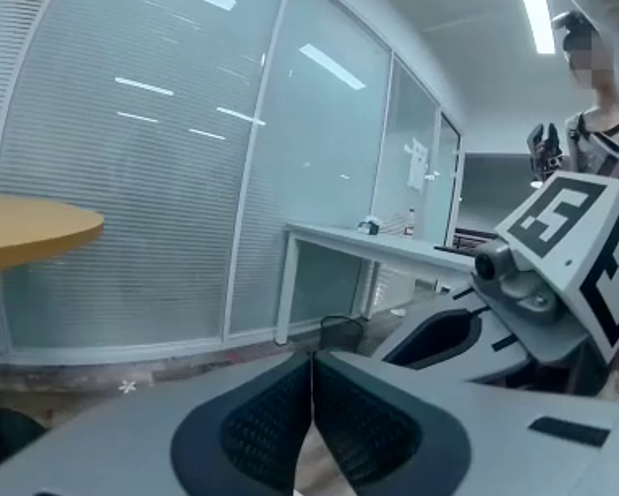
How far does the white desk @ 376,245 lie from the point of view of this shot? 0.94 metres.
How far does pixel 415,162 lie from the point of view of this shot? 2.23 metres.
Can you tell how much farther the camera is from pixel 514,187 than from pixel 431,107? 1.05 metres.
